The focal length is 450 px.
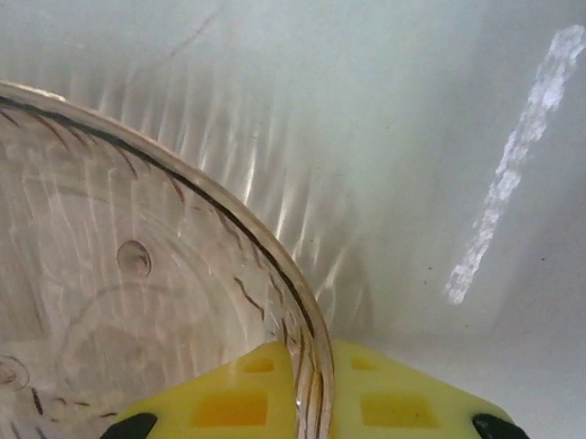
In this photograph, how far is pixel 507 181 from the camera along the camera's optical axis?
7.2 centimetres

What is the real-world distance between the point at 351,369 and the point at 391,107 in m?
0.045

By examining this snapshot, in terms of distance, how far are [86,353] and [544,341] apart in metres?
0.094

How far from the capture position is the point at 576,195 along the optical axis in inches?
2.83

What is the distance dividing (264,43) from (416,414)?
0.198 feet

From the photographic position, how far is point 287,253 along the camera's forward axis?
0.082m

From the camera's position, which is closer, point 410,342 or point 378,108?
point 378,108

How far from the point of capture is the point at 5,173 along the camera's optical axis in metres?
0.077

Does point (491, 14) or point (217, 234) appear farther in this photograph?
point (217, 234)

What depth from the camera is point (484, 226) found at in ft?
0.252

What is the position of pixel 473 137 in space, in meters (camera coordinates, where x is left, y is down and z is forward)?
(-0.029, -0.013, 0.069)

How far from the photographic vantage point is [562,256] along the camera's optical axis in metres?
0.078

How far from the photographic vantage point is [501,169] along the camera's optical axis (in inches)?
2.80

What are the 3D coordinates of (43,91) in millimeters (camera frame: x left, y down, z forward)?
(40, -20, 71)

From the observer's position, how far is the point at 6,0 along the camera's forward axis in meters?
0.065

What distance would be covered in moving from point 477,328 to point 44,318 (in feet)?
0.284

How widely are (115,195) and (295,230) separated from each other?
0.105 ft

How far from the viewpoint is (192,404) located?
2.67 inches

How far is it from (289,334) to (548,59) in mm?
64

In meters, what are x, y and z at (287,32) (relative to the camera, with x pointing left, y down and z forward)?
(0.001, -0.027, 0.064)
